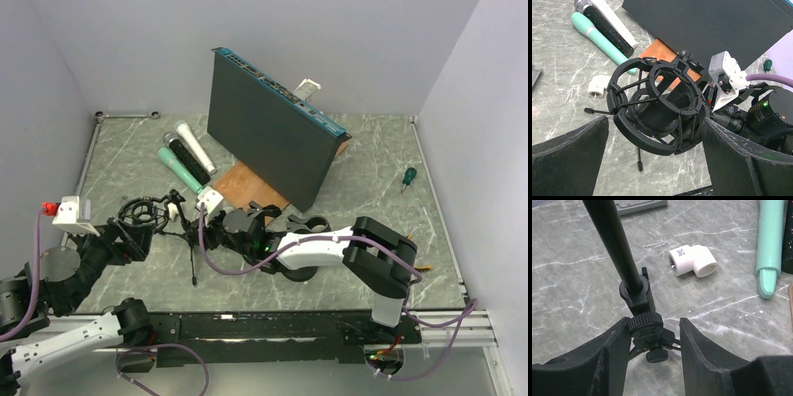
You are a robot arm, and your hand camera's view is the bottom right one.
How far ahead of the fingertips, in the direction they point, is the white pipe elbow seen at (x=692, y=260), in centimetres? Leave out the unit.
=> 14.0
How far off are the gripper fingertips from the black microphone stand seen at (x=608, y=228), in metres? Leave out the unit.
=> 0.078
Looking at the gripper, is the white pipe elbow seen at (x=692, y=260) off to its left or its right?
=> right
